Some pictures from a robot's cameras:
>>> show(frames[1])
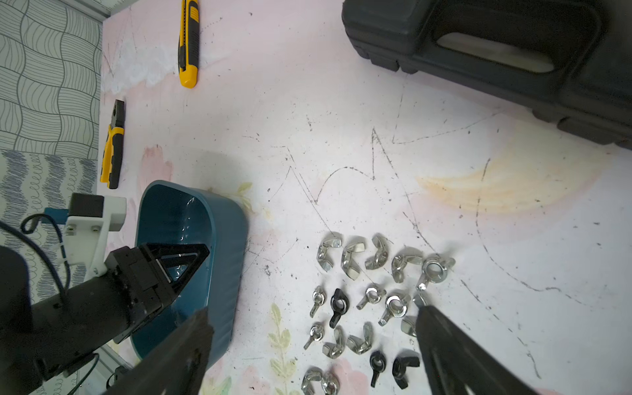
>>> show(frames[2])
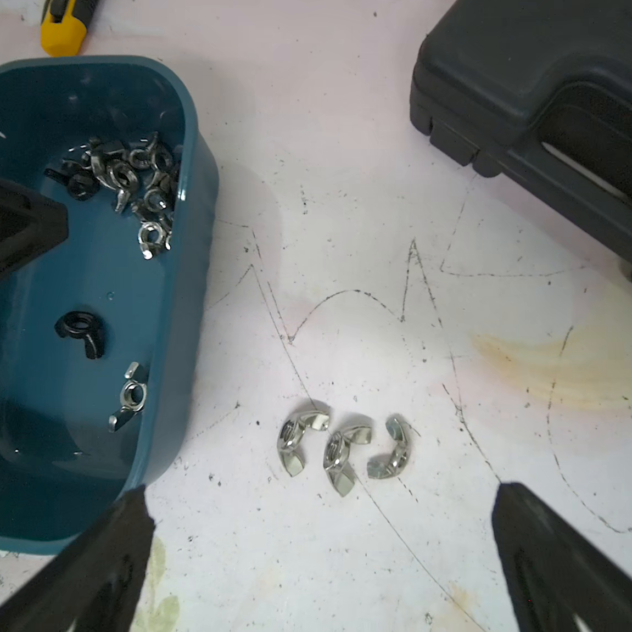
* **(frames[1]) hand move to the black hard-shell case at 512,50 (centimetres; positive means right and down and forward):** 16.0, -10.4, 14.5
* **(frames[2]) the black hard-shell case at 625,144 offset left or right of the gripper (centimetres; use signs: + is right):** 15.8
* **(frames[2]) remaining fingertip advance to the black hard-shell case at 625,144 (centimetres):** 14.4
